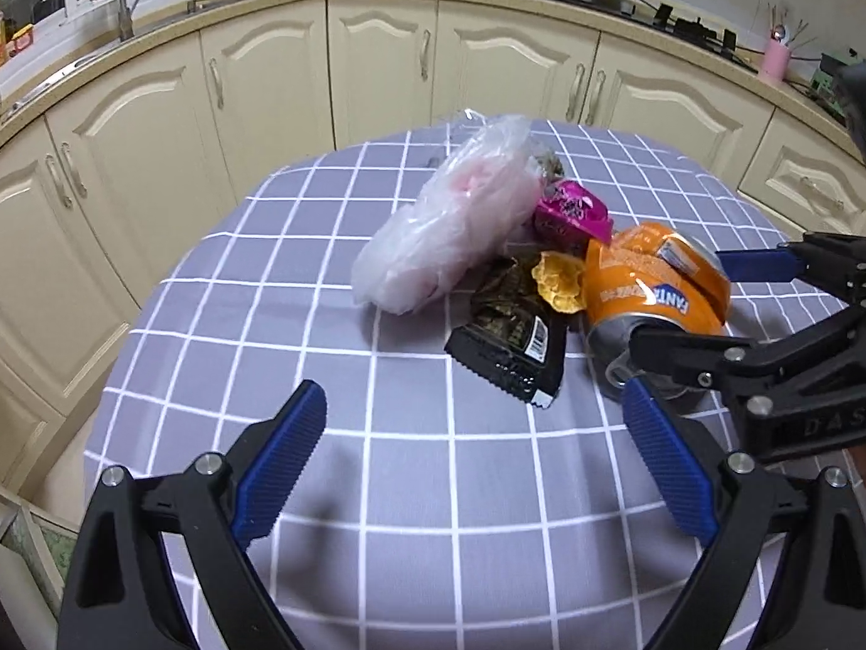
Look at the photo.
Tell me which of the pink bag at (464, 214) and the checked table at (407, 484) sits nearer to the lens.

the checked table

Would you mind estimating how wide the pink bag at (464, 214) is in mm?

41 mm

Quick question, how long is the pink bag at (464, 214) in mm?

105 mm

Please estimate how far the checked table at (407, 484) lies from the pink bag at (464, 214). (Unit: mm)

108 mm

